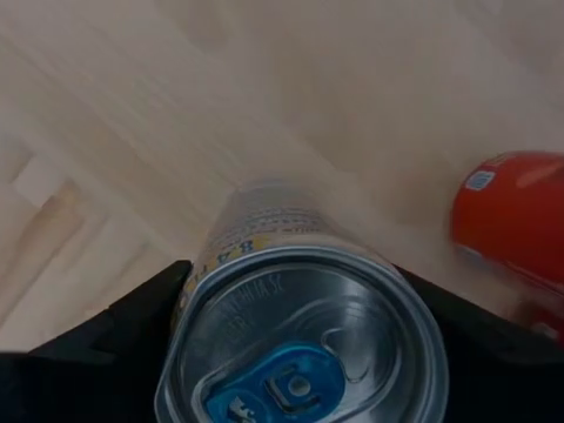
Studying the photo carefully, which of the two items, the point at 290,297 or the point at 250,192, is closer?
the point at 290,297

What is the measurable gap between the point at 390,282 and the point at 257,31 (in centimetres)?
15.3

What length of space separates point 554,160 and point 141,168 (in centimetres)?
18.6

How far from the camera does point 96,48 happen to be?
0.17m

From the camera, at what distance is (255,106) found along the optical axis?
0.19 meters

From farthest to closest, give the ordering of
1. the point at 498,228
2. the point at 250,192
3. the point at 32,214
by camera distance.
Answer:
the point at 32,214 > the point at 250,192 > the point at 498,228

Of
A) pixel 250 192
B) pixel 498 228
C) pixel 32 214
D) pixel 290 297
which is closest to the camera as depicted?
pixel 290 297

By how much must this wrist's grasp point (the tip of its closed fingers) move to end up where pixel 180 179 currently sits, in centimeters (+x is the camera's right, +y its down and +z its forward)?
(-5.3, -3.7, 8.3)

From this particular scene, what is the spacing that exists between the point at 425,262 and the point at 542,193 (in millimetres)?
76

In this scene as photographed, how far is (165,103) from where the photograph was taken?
18.5 cm

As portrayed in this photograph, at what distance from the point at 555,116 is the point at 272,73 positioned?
15.1 cm

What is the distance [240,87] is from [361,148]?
0.07 metres

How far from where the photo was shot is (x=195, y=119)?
0.19 meters

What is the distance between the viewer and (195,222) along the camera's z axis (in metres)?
0.20

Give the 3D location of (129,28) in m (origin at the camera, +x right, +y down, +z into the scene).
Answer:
(-0.073, -0.087, 0.175)

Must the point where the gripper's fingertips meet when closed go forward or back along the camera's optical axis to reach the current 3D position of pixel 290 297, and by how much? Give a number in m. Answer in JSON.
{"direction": "back", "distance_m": 0.042}

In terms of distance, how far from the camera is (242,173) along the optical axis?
0.645ft

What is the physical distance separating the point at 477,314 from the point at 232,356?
0.156 ft

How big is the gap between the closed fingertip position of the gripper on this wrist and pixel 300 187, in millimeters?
98

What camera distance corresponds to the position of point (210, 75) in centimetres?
18.5

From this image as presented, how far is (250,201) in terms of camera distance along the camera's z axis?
19.8 centimetres

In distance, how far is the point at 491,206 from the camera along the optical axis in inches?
7.01

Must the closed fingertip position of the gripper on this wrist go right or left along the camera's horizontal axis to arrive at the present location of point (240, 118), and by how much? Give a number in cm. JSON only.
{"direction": "left", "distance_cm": 2.1}

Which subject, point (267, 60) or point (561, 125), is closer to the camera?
point (267, 60)

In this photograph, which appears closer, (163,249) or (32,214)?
(163,249)

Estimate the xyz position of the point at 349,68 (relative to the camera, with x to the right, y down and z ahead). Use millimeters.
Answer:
(33, -71, 193)

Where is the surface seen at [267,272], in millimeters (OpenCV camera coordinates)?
(-3, 11, 67)
